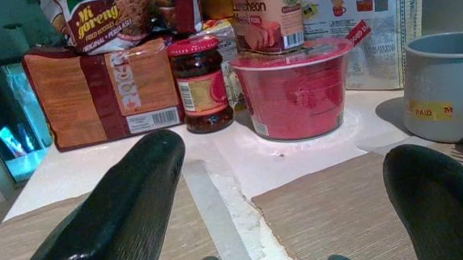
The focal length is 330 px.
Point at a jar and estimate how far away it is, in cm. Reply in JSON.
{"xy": [196, 59], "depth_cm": 36.5}
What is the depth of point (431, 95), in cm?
27.3
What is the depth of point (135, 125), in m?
0.416
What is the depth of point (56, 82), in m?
0.376
